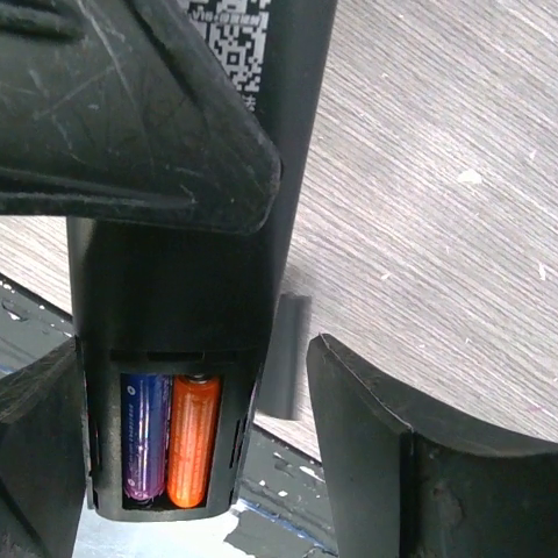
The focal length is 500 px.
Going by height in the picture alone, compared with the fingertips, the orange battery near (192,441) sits lower.
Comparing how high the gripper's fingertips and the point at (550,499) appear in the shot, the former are higher.
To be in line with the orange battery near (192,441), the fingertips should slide 0.2 cm left.
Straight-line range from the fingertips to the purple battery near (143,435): 4.8 cm.
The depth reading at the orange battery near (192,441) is 10.7 cm.
